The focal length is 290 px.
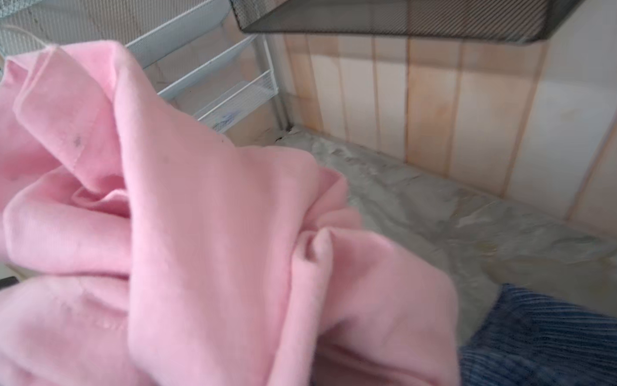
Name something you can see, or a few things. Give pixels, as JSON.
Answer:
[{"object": "fabric", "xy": [189, 252]}]

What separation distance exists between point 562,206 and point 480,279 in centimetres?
14.1

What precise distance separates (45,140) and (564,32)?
419mm

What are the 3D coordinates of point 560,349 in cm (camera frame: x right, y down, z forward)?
(19.2, 11.3, 28.6)

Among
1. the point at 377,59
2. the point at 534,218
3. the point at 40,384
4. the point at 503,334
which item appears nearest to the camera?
the point at 40,384

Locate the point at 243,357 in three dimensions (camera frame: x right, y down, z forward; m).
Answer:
(-0.014, 0.033, 0.063)

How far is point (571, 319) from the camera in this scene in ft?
0.933

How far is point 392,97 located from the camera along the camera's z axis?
1.585 feet

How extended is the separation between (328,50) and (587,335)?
1.442ft

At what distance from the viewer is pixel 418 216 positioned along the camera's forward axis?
0.446m

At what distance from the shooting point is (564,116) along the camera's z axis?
1.190 feet

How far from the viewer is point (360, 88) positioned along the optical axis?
0.512m

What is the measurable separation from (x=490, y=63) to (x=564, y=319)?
24.7 cm

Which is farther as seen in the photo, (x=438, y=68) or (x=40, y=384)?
(x=438, y=68)

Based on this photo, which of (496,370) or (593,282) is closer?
(496,370)

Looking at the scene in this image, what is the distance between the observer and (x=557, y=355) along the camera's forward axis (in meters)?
0.285

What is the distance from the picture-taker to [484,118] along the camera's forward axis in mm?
415

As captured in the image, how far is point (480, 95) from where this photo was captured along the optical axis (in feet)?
1.316
